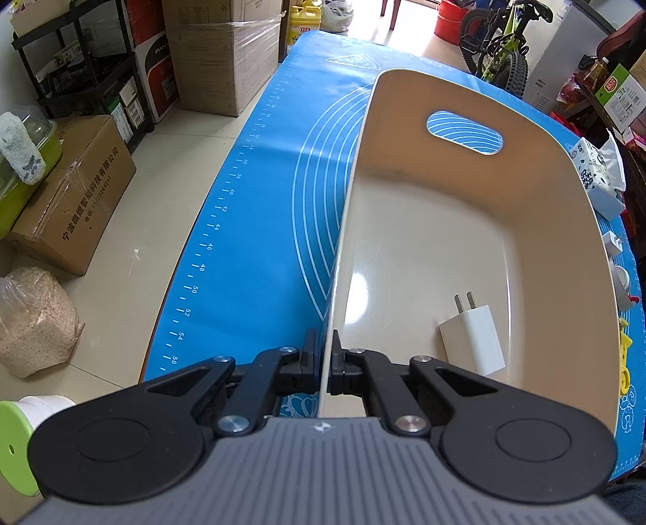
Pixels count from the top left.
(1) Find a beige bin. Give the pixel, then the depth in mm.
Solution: x=464, y=226, 288 mm
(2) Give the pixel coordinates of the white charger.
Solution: x=474, y=337
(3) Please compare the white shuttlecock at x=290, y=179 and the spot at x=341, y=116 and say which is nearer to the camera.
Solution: white shuttlecock not visible
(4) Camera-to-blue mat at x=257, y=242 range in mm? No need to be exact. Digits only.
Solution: 251
